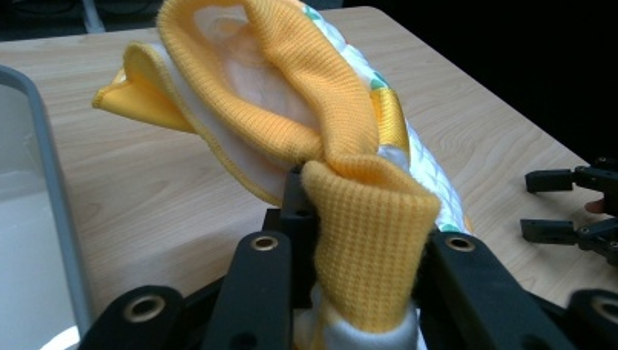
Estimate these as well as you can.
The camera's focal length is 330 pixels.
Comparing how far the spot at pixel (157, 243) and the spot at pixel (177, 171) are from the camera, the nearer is the spot at pixel (157, 243).
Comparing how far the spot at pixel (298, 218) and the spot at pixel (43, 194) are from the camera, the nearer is the spot at pixel (298, 218).
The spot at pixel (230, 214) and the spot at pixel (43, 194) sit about 134 mm from each other.
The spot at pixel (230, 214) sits 265 mm from the camera.
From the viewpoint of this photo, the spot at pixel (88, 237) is 229 mm away.
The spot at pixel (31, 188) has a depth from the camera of 240 mm.
